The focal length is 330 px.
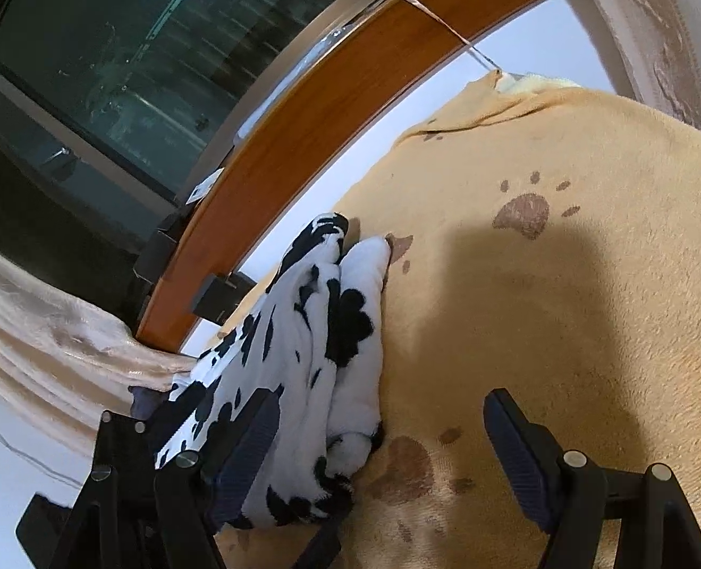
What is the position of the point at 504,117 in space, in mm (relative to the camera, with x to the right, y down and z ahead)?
(134, -153, 244)

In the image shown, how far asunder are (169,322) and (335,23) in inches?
25.55

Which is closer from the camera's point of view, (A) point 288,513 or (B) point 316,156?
(A) point 288,513

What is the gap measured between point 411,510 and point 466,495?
3.1 cm

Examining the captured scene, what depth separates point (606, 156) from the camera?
5.58 inches

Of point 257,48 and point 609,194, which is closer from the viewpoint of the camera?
point 609,194

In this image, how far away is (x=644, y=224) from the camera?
10.7cm

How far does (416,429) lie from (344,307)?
0.100 metres

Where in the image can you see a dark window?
(110, 64)

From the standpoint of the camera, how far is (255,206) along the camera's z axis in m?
0.482

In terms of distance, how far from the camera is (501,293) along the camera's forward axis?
0.163 metres

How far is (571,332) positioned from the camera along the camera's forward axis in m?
0.118

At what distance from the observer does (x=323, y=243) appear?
0.289m

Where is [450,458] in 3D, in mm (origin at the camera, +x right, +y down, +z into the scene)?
(45, 80, 132)

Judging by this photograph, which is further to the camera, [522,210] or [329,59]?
[329,59]

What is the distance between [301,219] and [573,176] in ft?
1.325

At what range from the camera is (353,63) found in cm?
34.9

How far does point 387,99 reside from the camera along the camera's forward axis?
382 millimetres
